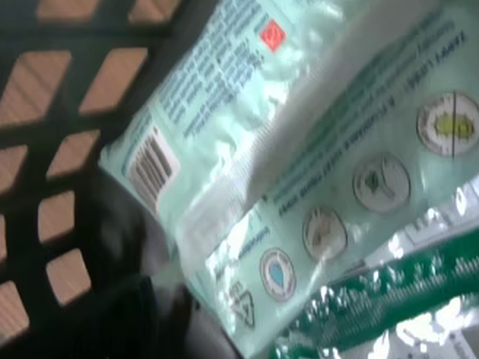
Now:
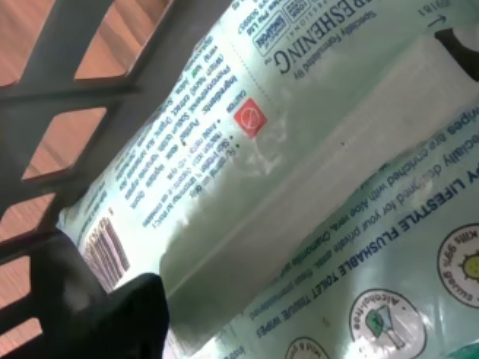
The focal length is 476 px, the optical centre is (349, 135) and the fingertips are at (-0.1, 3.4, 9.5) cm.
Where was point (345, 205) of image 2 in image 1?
[347, 94]
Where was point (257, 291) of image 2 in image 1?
[280, 175]
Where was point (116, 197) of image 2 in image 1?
[160, 117]
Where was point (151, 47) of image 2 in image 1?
out of view
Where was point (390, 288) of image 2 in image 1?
[383, 151]
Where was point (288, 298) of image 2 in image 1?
[303, 179]
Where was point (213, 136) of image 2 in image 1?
[243, 52]
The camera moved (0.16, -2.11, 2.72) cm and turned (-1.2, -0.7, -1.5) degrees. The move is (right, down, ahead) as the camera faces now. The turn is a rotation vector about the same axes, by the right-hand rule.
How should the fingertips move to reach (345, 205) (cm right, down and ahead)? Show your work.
Same point in image 1: (347, 94)
Lens distortion: small
Corrected for the turn = (347, 94) rotated by (1.2, 0.7, 1.5) degrees = (354, 84)
Shift in y = 84 - 205 = -121 px
Pixels from centre = 84 - 135 = -51 px
Depth = (focal length * move down - pixels from centre * move ahead) / shift = (476 * (-2.11) - (-51) * 2.72) / (-121) = (-1004.36 - (-138.72)) / (-121) = -865.64 / (-121) = 7.2 cm
Right of the camera = (x - centre x) * depth / focal length = (345 - 349) * 7.2 / 476 = -0.1 cm
Down from the camera = (y - centre y) * depth / focal length = (205 - 135) * 7.2 / 476 = 1.1 cm
From the fingertips = (right, down, depth) - fingertips = (-0.1, 1.1, 7.2) - (-0.1, 3.4, 9.5) = (0.0, -2.3, -2.3) cm
Between the fingers? no
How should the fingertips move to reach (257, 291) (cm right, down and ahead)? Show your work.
Same point in image 1: (280, 175)
Lens distortion: small
Corrected for the turn = (280, 175) rotated by (1.2, 0.7, 1.5) degrees = (285, 163)
Shift in y = 163 - 291 = -128 px
Pixels from centre = 163 - 135 = 28 px
Depth = (focal length * move down - pixels from centre * move ahead) / shift = (476 * (-2.11) - 28 * 2.72) / (-128) = (-1004.36 - 76.16) / (-128) = -1080.52 / (-128) = 8.4 cm
Right of the camera = (x - centre x) * depth / focal length = (257 - 349) * 8.4 / 476 = -1.6 cm
Down from the camera = (y - centre y) * depth / focal length = (291 - 135) * 8.4 / 476 = 2.8 cm
From the fingertips = (right, down, depth) - fingertips = (-1.6, 2.8, 8.4) - (-0.1, 3.4, 9.5) = (-1.5, -0.6, -1.1) cm
Between the fingers? yes
